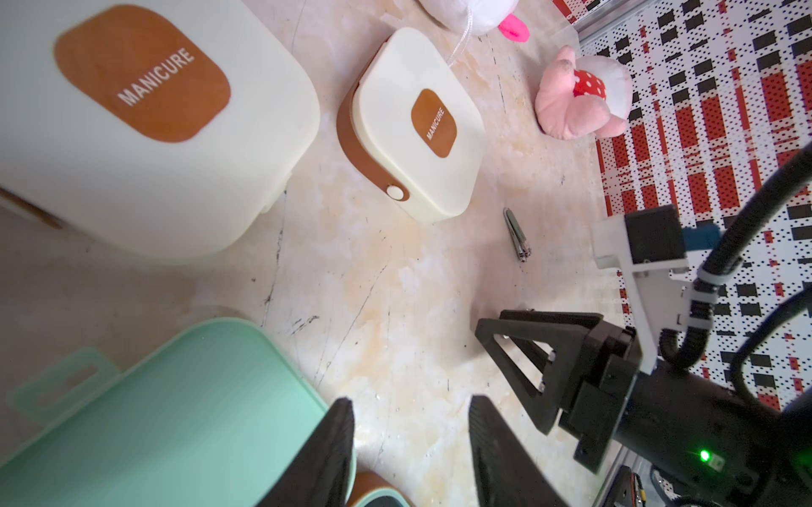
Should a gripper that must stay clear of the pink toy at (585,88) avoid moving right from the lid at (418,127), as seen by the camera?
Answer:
yes
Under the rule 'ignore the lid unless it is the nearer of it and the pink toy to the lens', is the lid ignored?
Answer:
no
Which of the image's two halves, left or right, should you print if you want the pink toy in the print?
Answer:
right
